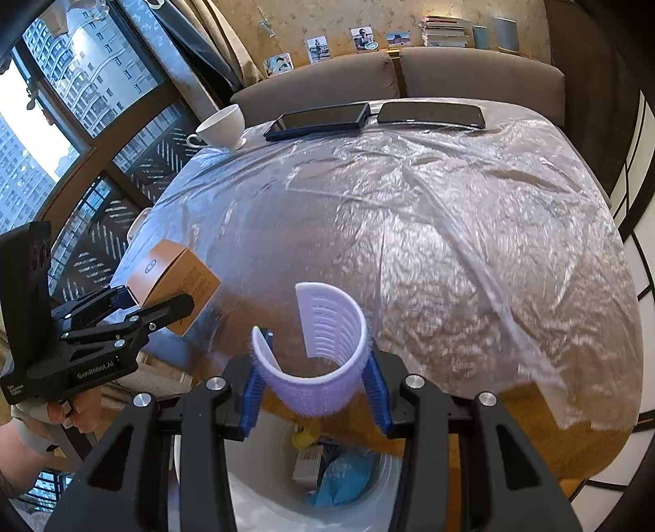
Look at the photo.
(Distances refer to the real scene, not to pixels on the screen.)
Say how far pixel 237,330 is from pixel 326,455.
31.0cm
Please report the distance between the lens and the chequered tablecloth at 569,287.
Not in the image
